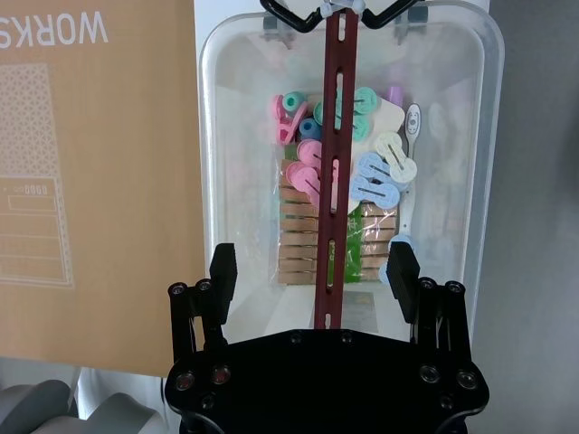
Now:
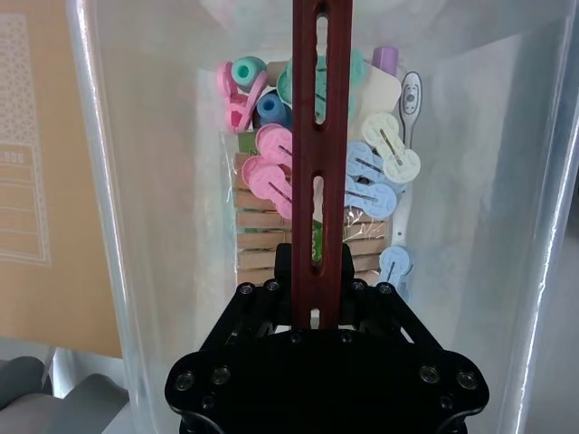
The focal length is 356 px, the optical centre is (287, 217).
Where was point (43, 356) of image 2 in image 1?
[69, 379]
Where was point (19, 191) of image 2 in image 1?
[43, 220]
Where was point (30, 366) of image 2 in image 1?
[56, 390]
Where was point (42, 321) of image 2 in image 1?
[66, 343]
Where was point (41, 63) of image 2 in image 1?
[61, 103]
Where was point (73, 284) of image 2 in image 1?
[95, 305]
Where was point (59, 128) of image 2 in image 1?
[78, 160]
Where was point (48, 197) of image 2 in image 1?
[69, 224]
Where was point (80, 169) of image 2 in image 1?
[98, 196]
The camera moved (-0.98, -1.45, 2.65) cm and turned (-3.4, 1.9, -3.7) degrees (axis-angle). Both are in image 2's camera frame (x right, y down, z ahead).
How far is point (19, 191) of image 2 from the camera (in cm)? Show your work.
Same point in image 1: (43, 220)
Lens distortion: small
With the camera's turn undone = (43, 220) rotated by (3.4, -1.9, 3.7) degrees = (26, 182)
Disparity in y = 182 − 191 = -9 px, too small to triangulate
Depth by eye ≈ 48.2 cm
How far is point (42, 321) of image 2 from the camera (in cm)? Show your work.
Same point in image 1: (66, 343)
Lens distortion: small
With the camera's turn undone = (66, 343) rotated by (3.4, -1.9, 3.7) degrees = (46, 307)
Disparity in y = 307 − 321 = -14 px
Pixels from centre = 307 − 217 = 90 px
Depth = (focal length × move down − pixels from centre × move ahead) / disparity = (356 × (-1.45) − 90 × 2.65) / (-14) = (-516.2 − 238.5) / (-14) = -754.7 / (-14) = 53.9 cm
